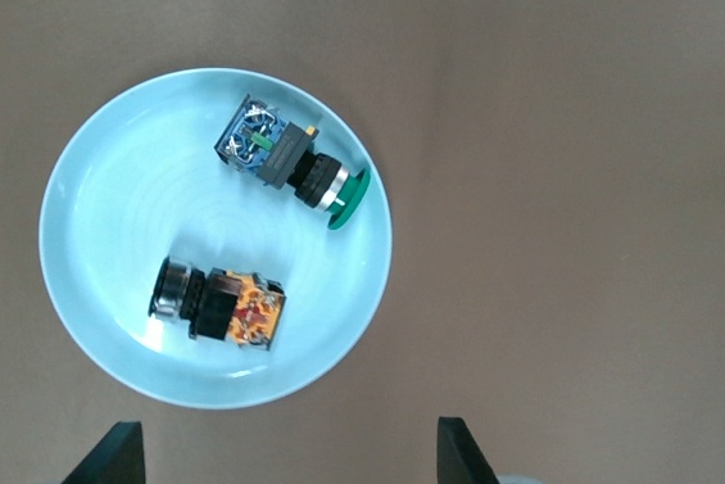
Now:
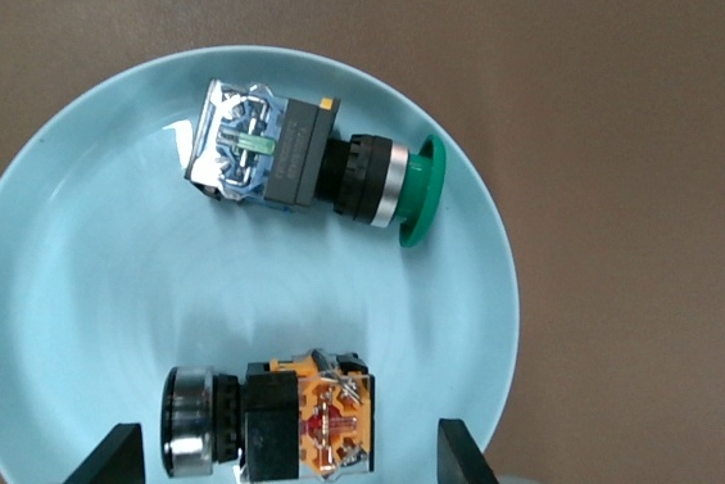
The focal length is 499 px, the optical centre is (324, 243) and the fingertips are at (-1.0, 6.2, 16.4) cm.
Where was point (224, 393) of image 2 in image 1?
[195, 279]
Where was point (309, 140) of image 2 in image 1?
[293, 149]
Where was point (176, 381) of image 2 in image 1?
[169, 265]
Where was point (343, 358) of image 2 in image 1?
[271, 282]
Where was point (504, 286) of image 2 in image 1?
[380, 272]
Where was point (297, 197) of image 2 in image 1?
[275, 180]
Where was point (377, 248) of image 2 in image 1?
[313, 224]
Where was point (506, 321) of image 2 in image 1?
[374, 292]
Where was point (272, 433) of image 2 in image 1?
[217, 310]
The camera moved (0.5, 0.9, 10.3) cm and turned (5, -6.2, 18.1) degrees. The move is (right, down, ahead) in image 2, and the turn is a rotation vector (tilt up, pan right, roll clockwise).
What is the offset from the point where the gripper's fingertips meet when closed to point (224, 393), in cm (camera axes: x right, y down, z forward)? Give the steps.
In image 1: (195, 279)
Lens distortion: small
With the camera's turn undone = (195, 279) rotated by (-5, 6.2, -18.1) degrees = (273, 351)
Disparity in x = 273 − 224 = 49 px
Pixels from centre = 273 − 324 = -51 px
Depth = (focal length × move right − pixels from centre × move ahead) ÷ disparity = (499 × 0.5 − (-51) × 10.3) ÷ 49 = (249.5 − (-525.3)) ÷ 49 = 774.8 ÷ 49 = 15.8 cm
Right of the camera = (x − centre x) × depth ÷ focal length = (224 − 324) × 15.8 ÷ 499 = -3.2 cm
Down from the camera = (y − centre y) × depth ÷ focal length = (393 − 243) × 15.8 ÷ 499 = 4.7 cm
Offset = (right, down, depth) − fingertips = (-3.2, 4.7, 15.8) − (-1.0, 6.2, 16.4) = (-2.2, -1.5, -0.6) cm
Would the fingertips close on that exact spot? maybe
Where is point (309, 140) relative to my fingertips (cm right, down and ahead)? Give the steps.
In image 1: (293, 149)
Lens distortion: small
With the camera's turn undone = (293, 149) rotated by (-5, 6.2, -18.1) degrees = (326, 199)
Disparity in y = 199 − 140 = 59 px
Pixels from centre = 199 − 243 = -44 px
Depth = (focal length × move down − pixels from centre × move ahead) ÷ disparity = (499 × 0.9 − (-44) × 10.3) ÷ 59 = (449.1 − (-453.2)) ÷ 59 = 902.3 ÷ 59 = 15.3 cm
Right of the camera = (x − centre x) × depth ÷ focal length = (309 − 324) × 15.3 ÷ 499 = -0.5 cm
Down from the camera = (y − centre y) × depth ÷ focal length = (140 − 243) × 15.3 ÷ 499 = -3.2 cm
Offset = (right, down, depth) − fingertips = (-0.5, -3.2, 15.3) − (-1.0, 6.2, 16.4) = (0.5, -9.4, -1.1) cm
Would the fingertips close on that exact spot? no
